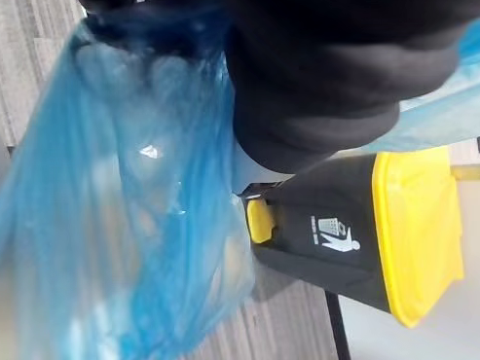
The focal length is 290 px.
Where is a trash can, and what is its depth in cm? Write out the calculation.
Pixel: (365, 227)
Edges: (347, 158), (363, 302)
Apparent size = sqrt((363 - 347)^2 + (302 - 158)^2) = 145 px
True size ≈ 28.7 cm
Depth = focal length * true size / apparent size = 290 * 28.7 / 145 = 57.4 cm
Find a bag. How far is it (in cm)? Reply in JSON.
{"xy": [68, 256], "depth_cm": 9.0}
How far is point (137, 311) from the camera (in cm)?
9.6
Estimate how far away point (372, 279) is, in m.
0.56
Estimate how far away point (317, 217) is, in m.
0.66
